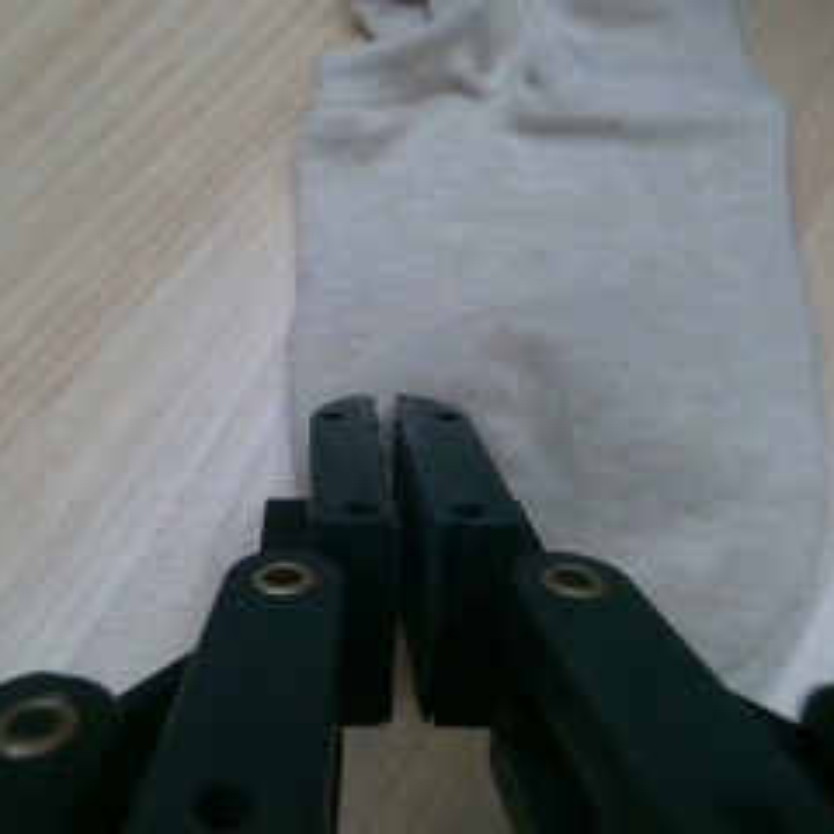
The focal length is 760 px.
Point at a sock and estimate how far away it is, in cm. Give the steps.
Position in the image: (550, 283)
Endpoints: (293, 342), (811, 342)
Apparent size = 811 - 293 = 518 px
Actual size ≈ 8.2 cm
Depth = focal length × actual size / apparent size = 760 × 8.2 / 518 = 12.0 cm
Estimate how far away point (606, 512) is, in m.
0.095
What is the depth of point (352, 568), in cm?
7.7
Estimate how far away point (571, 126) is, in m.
0.130
